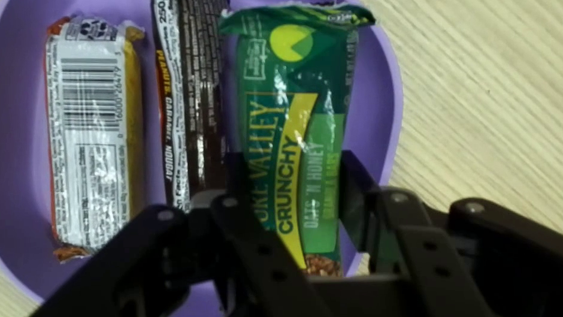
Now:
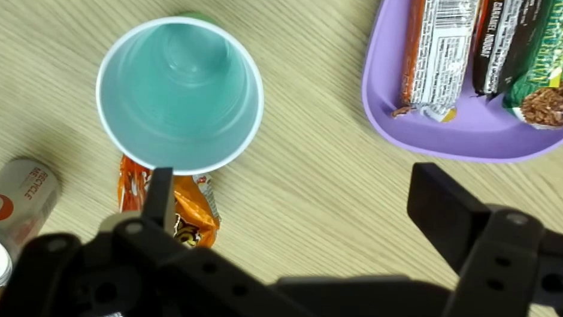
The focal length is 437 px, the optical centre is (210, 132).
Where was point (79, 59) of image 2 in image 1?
out of view
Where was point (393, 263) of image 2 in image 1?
out of view
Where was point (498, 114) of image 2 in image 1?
hidden
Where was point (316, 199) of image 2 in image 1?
out of view
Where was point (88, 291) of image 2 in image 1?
on the gripper
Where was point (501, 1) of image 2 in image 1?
[169, 96]
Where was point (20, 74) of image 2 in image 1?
out of view
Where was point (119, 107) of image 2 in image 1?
out of view
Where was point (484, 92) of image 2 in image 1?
hidden
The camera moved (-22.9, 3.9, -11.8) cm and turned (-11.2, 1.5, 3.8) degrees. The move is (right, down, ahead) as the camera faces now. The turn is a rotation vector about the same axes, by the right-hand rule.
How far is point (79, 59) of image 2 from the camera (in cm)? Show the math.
Same point in image 1: out of view, so can't triangulate
Depth by eye ≈ 35.2 cm
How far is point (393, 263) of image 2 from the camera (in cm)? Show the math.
Same point in image 1: out of view, so can't triangulate
Depth by eye ≈ 43.4 cm
